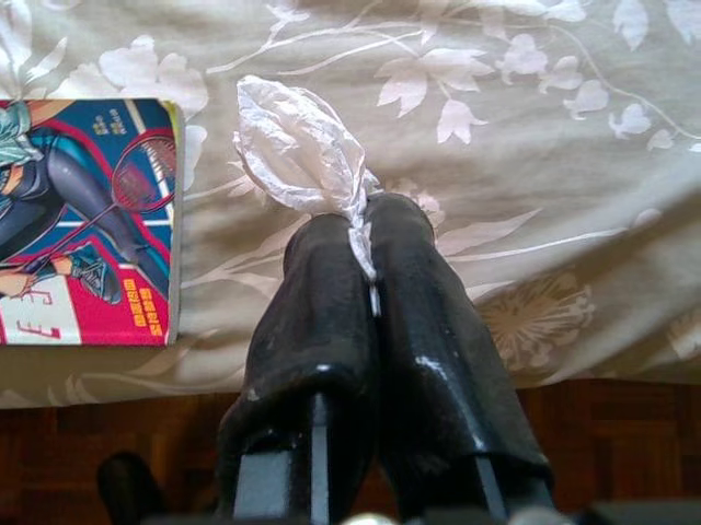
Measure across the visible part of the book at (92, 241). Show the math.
True size ≈ 14.9 cm
Endpoints: (92, 100), (92, 343)
Apparent size = 343 − 100 = 243 px
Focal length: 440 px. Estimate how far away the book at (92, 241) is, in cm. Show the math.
Depth = focal length × true size / apparent size = 440 × 14.9 / 243 = 27.0 cm
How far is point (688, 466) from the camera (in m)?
0.830
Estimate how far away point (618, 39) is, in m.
0.280
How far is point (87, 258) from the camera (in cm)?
26.3
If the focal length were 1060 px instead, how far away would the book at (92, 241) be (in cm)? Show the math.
Depth = focal length × true size / apparent size = 1060 × 14.9 / 243 = 65.0 cm
